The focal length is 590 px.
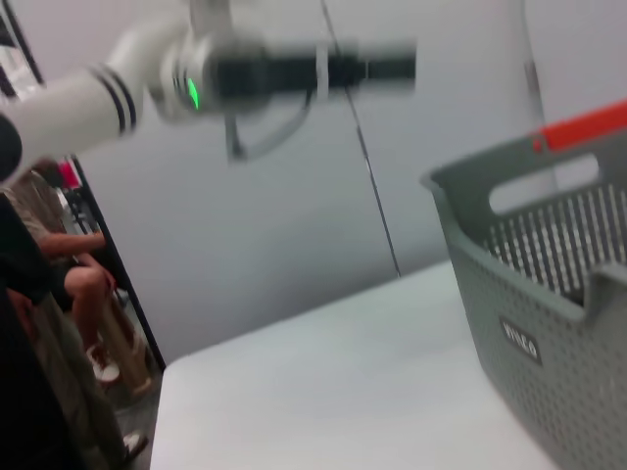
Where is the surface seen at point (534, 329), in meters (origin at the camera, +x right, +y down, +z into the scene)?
(0.136, 0.058, 0.379)

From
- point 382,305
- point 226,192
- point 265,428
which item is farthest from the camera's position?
point 226,192

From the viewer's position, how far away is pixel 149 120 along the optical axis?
0.834m

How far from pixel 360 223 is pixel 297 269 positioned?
12.0 centimetres

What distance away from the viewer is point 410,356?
2.024 feet

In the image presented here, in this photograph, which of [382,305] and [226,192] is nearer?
[382,305]

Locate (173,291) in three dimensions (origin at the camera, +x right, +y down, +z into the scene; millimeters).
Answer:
(-226, 82, 921)

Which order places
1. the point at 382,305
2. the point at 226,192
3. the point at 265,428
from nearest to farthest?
the point at 265,428
the point at 382,305
the point at 226,192

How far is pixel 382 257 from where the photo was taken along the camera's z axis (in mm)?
907

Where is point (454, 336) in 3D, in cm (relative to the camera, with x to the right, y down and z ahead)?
(14.2, 10.3, 62.7)

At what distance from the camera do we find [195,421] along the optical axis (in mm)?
631

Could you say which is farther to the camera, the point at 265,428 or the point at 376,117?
the point at 376,117

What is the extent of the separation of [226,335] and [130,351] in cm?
132.6

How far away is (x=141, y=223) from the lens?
887mm

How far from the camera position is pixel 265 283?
3.006 feet

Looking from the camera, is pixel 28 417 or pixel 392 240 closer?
pixel 28 417

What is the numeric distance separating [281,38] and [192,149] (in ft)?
0.650

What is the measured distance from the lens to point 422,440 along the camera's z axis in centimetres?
49.5

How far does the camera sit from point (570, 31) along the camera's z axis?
728 millimetres

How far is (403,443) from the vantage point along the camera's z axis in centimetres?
49.9

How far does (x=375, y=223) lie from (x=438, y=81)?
0.725 feet

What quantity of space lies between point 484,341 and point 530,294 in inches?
6.70

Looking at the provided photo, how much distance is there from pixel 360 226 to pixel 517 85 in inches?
11.73
